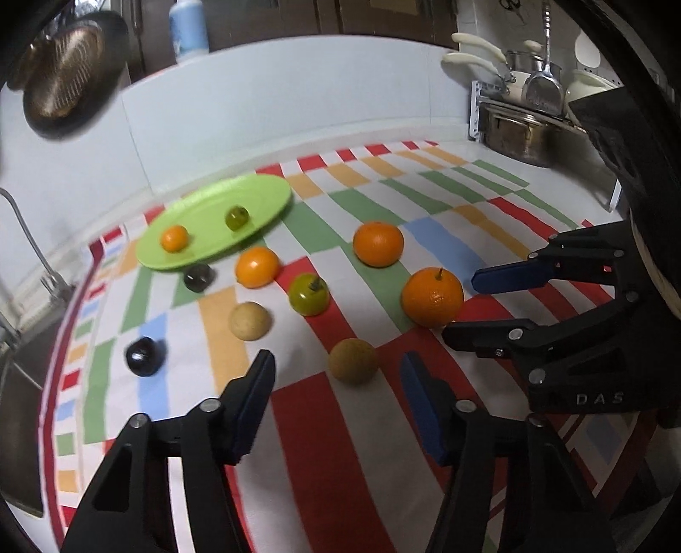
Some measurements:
What distance separates the brown fruit @ [352, 360] from the camera?
=> About 13.4 cm.
What would you say the width of the brown fruit @ [352, 360] is?
=> About 2.8 cm.
What's the distance between the green plate @ [199, 212] and the brown fruit @ [352, 360]?
=> About 32.1 cm.
From this vantage point, how far off is the green plate @ [199, 212]?
=> About 32.9 cm.
